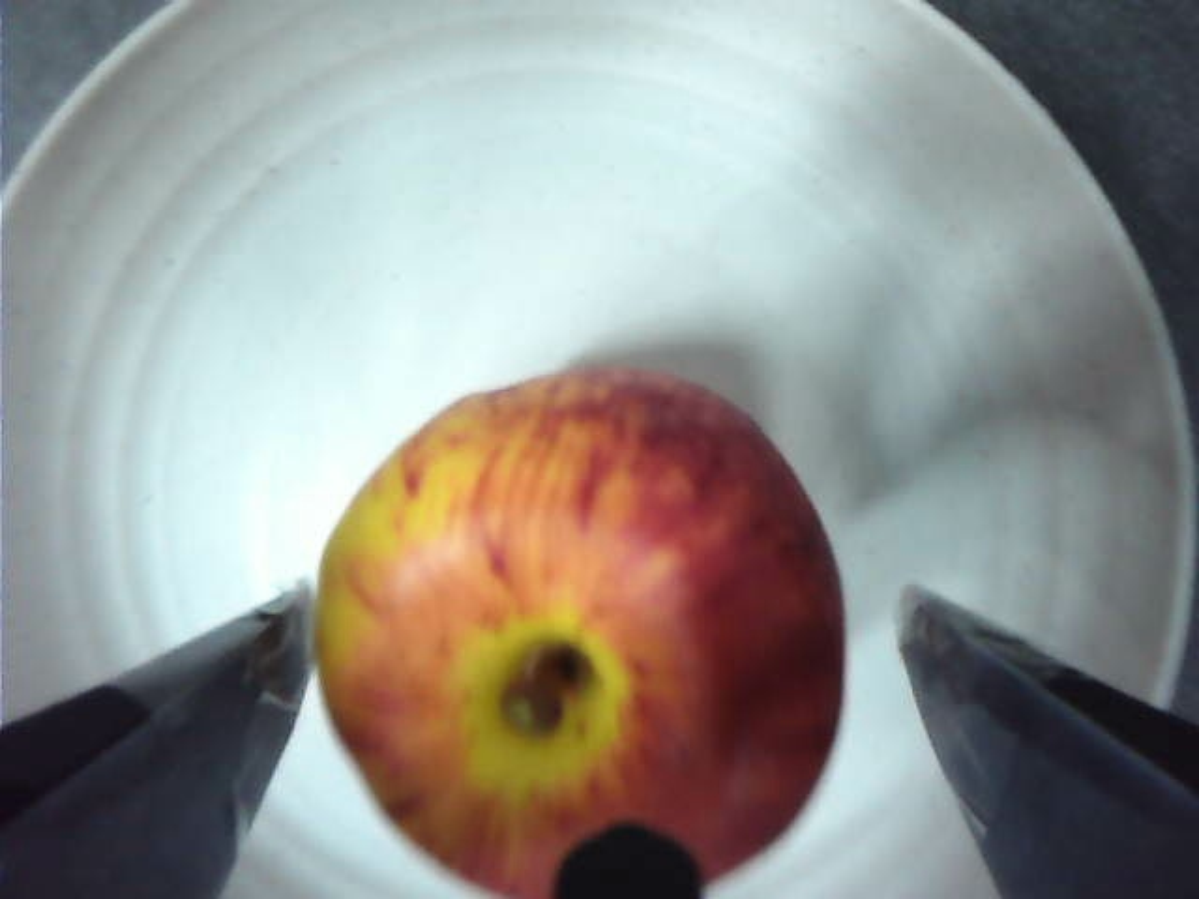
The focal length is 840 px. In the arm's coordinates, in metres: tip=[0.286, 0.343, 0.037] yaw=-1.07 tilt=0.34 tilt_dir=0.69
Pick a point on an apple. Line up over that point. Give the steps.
Apple: pixel (579, 712)
Where the gripper would land: (613, 609)
Offset right in the picture ≈ -0.002 m
Offset up in the picture ≈ -0.004 m
Picture right, in the arm's axes = (cos(yaw), sin(yaw)) = (cos(-1.07), sin(-1.07)) = (0.480, -0.877)
Picture up, in the arm's axes = (-sin(yaw), cos(yaw)) = (0.877, 0.480)
Move = offset right × picture right + offset up × picture up = -0.002 × (0.480, -0.877) + (-0.004) × (0.877, 0.480) = (-0.004, 0.000) m
Goal = tip + move = (0.286, 0.343) + (-0.004, 0.000) = (0.282, 0.343) m
Length of the move = √((-0.004)² + 0.000²) = 0.004 m
Lined up before the move (within 0.02 m)? 0.004 < 0.02, so yes
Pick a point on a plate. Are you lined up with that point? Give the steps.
Plate: pixel (281, 281)
Where the gripper would land: (613, 609)
Offset right in the picture ≈ -0.064 m
Offset up in the picture ≈ 0.054 m
Picture right, in the arm's axes = (cos(yaw), sin(yaw)) = (cos(-1.07), sin(-1.07)) = (0.480, -0.877)
Picture up, in the arm's axes = (-sin(yaw), cos(yaw)) = (0.877, 0.480)
Move = offset right × picture right + offset up × picture up = -0.064 × (0.480, -0.877) + 0.054 × (0.877, 0.480) = (0.017, 0.082) m
Goal = tip + move = (0.286, 0.343) + (0.017, 0.082) = (0.303, 0.425) m
Length of the move = √(0.017² + 0.082²) = 0.084 m
Lined up (within 0.02 m)? 0.084 ≥ 0.02, so no
